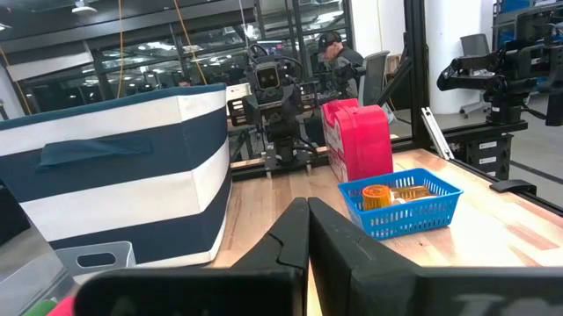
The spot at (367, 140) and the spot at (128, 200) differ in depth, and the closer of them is the spot at (128, 200).
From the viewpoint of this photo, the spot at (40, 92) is 151 in away.
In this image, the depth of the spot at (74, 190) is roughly 16 in.
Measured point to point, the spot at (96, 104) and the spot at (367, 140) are 16 in apart.
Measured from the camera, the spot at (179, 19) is 146 in away.
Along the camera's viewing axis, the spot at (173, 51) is 149 in out.
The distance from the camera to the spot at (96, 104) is 14 in.
